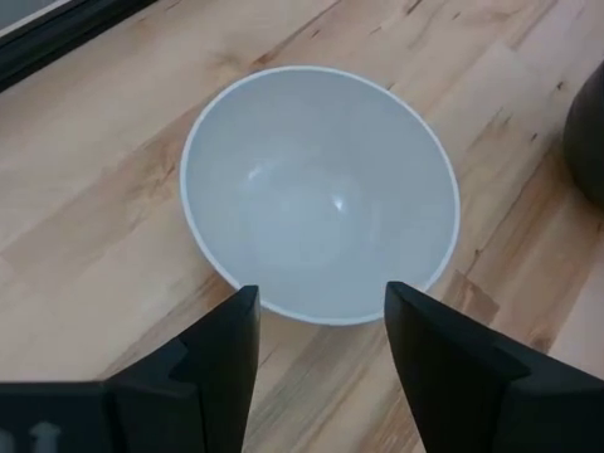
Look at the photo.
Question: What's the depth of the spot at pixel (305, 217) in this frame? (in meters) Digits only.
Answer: 0.277

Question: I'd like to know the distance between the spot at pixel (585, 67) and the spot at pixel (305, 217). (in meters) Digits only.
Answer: 0.347

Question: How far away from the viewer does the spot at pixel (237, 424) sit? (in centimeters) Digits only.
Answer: 7.8

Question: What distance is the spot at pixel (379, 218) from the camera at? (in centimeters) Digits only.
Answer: 27.0

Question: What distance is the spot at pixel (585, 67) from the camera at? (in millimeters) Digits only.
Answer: 416

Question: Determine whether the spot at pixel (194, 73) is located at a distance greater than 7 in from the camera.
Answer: yes

